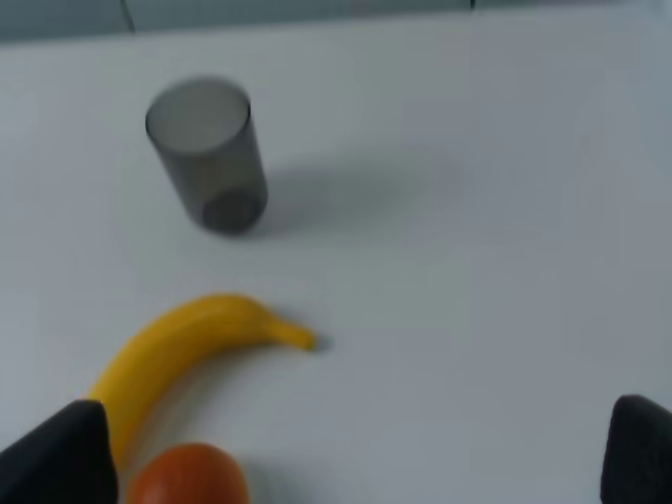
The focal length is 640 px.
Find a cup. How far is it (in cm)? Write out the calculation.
Location: (207, 154)
Edges: (170, 178), (255, 135)
Apparent size = √((255 - 170)² + (178 - 135)²) = 95 px
Actual size ≈ 6.2 cm
Depth = focal length · actual size / apparent size = 640 · 6.2 / 95 = 41.8 cm
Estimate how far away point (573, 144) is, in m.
0.521
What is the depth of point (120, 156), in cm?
53.7
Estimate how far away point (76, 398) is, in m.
0.421
